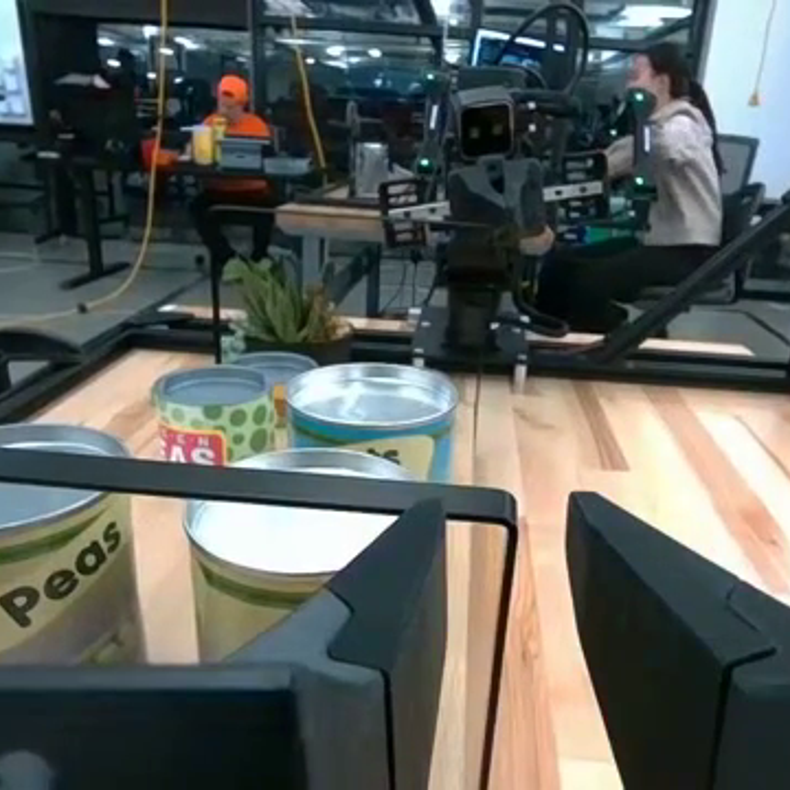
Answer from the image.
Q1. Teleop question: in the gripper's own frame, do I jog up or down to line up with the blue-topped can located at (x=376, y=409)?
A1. down

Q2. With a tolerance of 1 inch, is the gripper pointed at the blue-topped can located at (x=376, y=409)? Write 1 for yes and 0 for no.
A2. 0

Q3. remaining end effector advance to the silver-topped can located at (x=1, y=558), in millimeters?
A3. 54

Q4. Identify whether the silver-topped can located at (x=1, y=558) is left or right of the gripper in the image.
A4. left

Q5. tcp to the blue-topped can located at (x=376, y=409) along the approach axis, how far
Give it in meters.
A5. 0.158

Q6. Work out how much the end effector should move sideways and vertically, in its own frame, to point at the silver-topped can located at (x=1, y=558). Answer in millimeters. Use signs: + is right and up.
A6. (-119, -41)

